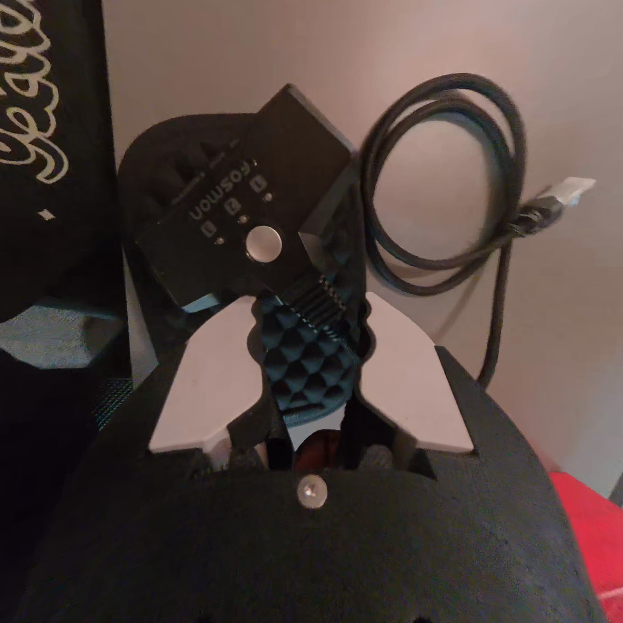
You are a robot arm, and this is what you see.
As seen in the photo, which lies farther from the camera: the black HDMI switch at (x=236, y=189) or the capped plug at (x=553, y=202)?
the capped plug

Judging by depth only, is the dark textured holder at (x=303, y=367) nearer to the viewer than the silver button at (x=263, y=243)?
no

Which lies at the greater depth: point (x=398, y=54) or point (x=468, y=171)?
point (x=468, y=171)

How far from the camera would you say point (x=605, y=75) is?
~175 millimeters

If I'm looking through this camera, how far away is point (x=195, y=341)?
~93 millimeters

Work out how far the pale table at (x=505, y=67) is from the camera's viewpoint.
~158 millimeters

